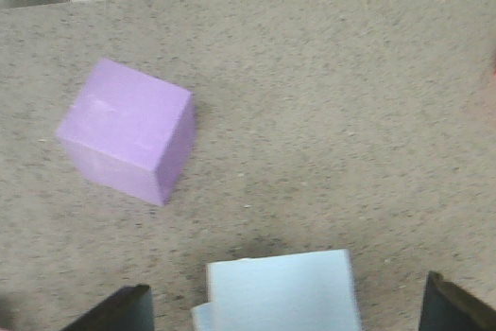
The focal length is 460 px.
In this image, is the lighter purple cube located at <127, 132> narrower than 4 centimeters? -> no
If I'm looking through this camera, how far away is the lighter purple cube located at <127, 132>, in centimetres? -> 27.0 centimeters
